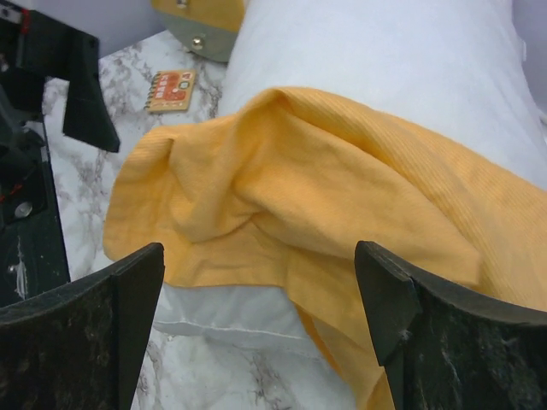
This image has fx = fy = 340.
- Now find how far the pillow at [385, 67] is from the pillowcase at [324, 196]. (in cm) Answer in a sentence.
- Measured point to point, the pillowcase at [324, 196] and the pillow at [385, 67] are 13.8 centimeters apart.
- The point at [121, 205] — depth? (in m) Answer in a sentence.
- From the viewpoint of this photo, the point at [121, 205] is 0.280 meters away.
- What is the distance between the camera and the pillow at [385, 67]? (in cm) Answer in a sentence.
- The pillow at [385, 67] has a depth from the camera of 26.4 centimeters.
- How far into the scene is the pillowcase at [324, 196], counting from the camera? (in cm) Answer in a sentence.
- Relative to the camera, the pillowcase at [324, 196] sits at a depth of 19.3 centimeters.
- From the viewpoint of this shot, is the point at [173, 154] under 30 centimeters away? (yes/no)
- yes
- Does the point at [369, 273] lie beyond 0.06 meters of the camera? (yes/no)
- yes
